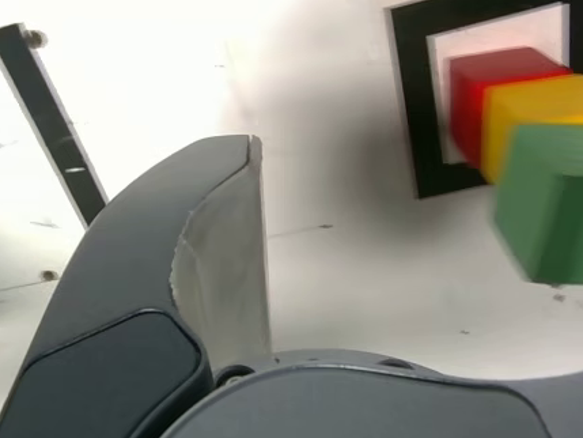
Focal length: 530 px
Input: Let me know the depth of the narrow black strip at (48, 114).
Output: The narrow black strip at (48, 114) lies at roughly 26.8 cm from the camera.
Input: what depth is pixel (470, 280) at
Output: The z-distance from the camera to pixel (470, 280) is 33.3 cm.
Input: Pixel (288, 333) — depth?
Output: The distance from the camera to pixel (288, 333) is 35.4 cm.
